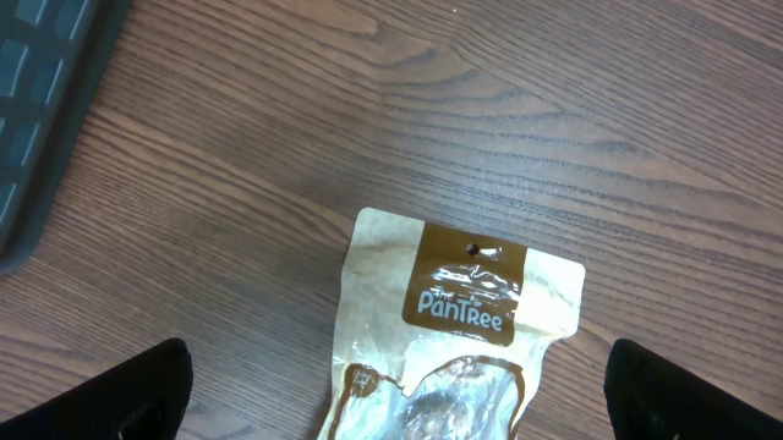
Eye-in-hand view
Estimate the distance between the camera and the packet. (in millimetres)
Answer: 248 millimetres
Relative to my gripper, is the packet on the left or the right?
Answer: right
